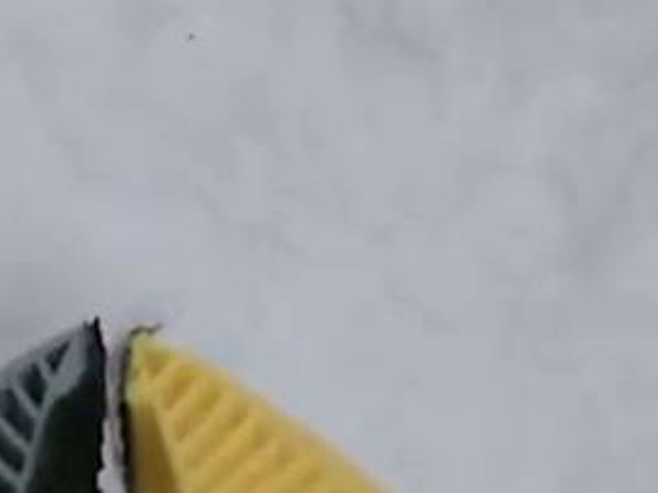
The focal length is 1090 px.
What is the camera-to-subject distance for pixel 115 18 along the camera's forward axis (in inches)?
6.32

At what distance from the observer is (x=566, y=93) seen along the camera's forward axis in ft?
0.497

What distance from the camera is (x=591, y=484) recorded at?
0.145 meters

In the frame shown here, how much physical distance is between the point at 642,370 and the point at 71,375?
7.3 centimetres

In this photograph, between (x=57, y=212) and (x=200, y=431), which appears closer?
(x=200, y=431)

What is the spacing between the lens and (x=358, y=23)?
156mm

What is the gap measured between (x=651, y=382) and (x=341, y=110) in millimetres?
53

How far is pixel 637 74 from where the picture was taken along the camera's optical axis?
0.151 metres

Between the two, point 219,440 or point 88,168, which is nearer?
point 219,440

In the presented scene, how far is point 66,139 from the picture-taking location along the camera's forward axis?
0.159 m

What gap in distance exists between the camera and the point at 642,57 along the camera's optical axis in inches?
5.95

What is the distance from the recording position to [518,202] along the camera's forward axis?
0.494ft

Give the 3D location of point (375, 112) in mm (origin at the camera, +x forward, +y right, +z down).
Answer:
(154, 6, -19)

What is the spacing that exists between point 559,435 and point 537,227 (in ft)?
0.088

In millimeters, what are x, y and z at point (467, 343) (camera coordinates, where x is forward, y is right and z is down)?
(149, 18, 13)

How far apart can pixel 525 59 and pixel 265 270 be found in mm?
46

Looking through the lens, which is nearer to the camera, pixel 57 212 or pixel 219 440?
pixel 219 440

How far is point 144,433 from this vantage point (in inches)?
4.65

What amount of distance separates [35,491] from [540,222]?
0.077 metres

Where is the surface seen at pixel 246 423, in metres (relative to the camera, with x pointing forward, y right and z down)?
(0.114, -0.009, 0.018)

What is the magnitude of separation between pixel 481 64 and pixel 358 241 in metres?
0.030
